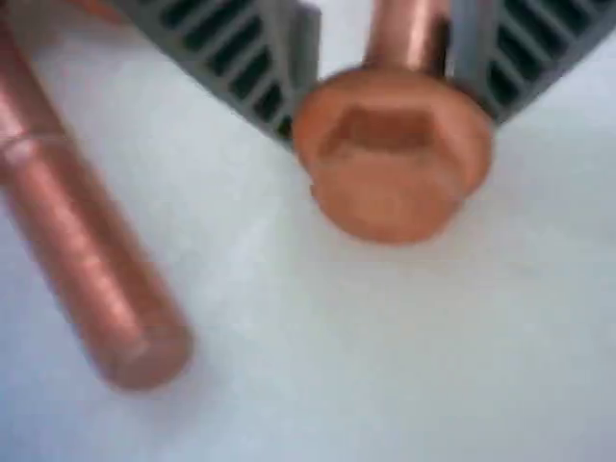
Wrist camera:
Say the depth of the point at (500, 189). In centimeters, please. 10
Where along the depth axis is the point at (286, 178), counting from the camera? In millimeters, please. 111
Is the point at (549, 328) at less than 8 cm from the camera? no
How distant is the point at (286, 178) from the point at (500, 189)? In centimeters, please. 5
